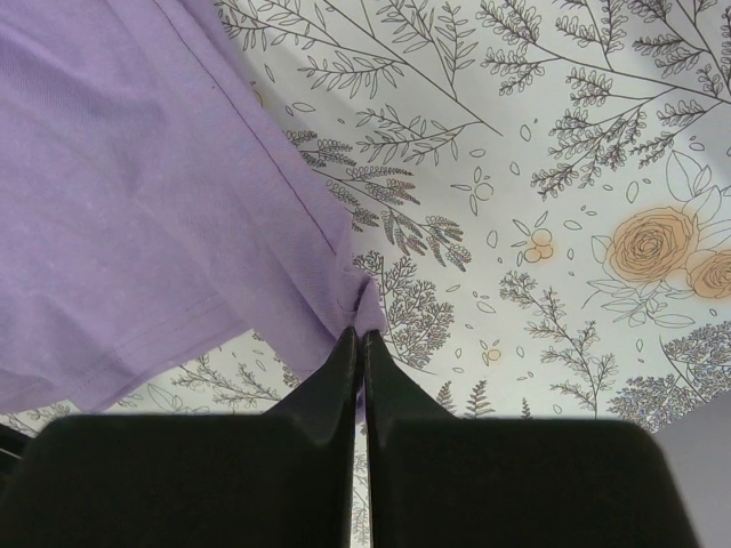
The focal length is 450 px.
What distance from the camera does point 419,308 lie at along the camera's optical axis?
23.2 cm

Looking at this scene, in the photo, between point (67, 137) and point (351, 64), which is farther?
point (67, 137)

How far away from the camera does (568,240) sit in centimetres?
20.9

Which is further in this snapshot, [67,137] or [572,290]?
[572,290]

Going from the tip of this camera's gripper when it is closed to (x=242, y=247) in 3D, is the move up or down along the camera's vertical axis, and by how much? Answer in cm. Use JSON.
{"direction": "up", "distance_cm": 3.3}

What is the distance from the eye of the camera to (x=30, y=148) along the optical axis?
0.200 metres

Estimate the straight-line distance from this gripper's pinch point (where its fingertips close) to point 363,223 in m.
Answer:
0.075

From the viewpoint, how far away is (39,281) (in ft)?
0.768

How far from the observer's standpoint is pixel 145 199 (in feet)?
0.667

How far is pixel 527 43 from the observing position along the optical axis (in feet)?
0.552

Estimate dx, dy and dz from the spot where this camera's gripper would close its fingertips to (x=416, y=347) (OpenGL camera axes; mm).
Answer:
(29, -18, -96)

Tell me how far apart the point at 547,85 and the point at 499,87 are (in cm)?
1.9

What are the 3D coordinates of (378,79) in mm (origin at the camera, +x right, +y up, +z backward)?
(5, 79, -177)

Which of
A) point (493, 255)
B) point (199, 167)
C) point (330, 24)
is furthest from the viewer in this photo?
point (493, 255)

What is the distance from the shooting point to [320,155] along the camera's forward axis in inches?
7.62

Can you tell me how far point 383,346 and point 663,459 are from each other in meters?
0.095

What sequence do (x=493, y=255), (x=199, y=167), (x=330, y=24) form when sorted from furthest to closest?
(x=493, y=255) > (x=199, y=167) > (x=330, y=24)

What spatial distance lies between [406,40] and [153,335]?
197 millimetres

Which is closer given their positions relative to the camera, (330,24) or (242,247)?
(330,24)

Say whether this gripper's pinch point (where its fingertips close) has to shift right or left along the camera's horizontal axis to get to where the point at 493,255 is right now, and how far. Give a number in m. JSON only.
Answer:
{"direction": "right", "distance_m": 0.063}

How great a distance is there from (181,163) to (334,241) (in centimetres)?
8.0

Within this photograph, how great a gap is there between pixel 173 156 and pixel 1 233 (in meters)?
0.107

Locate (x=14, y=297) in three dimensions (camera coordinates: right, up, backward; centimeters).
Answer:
(-18.7, -1.0, -23.6)

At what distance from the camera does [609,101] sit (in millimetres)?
177

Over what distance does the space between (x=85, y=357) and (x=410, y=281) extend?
18.8 cm

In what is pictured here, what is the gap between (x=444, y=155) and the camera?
191mm

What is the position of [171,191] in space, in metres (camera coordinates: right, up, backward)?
(-0.086, 0.039, -0.199)
